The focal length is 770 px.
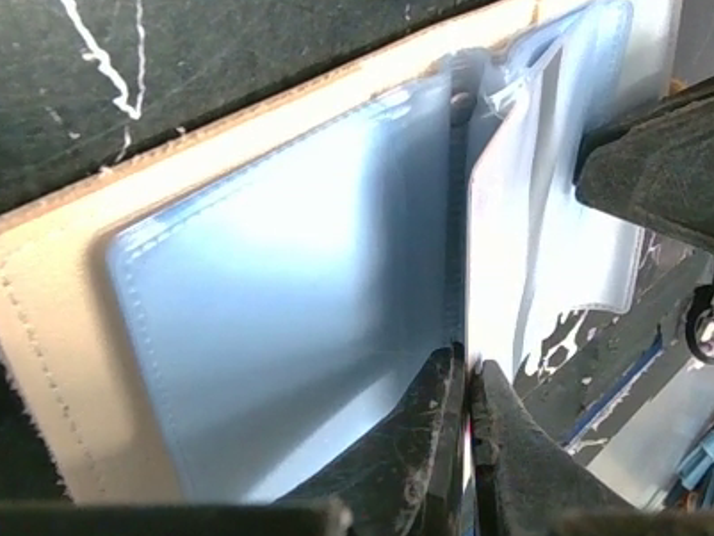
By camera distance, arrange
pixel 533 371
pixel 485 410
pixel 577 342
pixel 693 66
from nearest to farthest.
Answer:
pixel 485 410, pixel 693 66, pixel 533 371, pixel 577 342

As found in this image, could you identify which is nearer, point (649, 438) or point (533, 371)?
point (533, 371)

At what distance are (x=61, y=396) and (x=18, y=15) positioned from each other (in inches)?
1.88

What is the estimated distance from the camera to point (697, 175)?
155 mm

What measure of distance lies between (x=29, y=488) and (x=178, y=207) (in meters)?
0.04

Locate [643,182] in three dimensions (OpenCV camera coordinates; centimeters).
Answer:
(6.2, -1.8, 15.8)

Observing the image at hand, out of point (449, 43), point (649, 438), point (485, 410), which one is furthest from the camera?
point (649, 438)

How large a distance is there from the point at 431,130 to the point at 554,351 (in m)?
0.15

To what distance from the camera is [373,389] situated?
15.5cm

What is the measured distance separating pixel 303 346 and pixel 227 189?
0.121ft

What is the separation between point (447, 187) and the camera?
14.3 cm

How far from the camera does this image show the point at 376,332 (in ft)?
0.48

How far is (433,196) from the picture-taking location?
141 mm

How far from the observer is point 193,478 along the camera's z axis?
12.8 cm

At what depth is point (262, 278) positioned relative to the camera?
0.12 metres

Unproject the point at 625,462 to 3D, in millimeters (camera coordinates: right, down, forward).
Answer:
(178, 129, 490)

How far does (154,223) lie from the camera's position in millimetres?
100

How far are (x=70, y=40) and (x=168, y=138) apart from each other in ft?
0.06

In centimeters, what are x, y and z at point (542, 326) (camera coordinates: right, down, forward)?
(4.9, 1.5, 19.9)

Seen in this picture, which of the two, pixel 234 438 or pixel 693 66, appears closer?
pixel 234 438

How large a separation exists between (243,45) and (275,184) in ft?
0.07

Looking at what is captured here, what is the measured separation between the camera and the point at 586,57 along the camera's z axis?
6.04 inches
